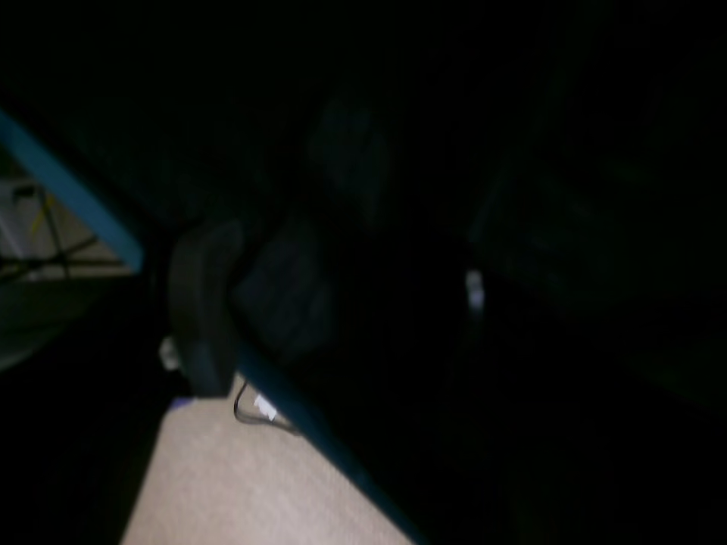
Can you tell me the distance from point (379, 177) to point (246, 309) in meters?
0.059

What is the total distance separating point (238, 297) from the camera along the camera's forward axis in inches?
5.20

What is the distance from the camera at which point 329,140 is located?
126 millimetres

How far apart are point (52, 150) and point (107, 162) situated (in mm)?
30

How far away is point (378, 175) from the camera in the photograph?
0.124 meters

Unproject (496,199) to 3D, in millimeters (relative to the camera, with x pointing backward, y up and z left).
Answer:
(-114, 19, -35)

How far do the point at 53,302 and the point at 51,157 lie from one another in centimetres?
12.3

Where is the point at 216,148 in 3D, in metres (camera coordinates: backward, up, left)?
(-0.137, 0.042, 0.050)

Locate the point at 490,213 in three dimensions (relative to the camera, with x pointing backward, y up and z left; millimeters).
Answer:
(-114, 16, -33)

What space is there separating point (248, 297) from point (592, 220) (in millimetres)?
100

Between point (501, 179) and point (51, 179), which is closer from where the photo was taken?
point (501, 179)

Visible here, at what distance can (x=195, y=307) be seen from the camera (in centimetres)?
7.7

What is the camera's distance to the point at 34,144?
159 millimetres

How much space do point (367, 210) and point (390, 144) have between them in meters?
0.020

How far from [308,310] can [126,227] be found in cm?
7.9

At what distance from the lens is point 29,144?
0.160 meters

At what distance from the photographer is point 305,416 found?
0.132 metres

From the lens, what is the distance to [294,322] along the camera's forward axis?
13.1 cm

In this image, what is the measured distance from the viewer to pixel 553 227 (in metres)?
0.114
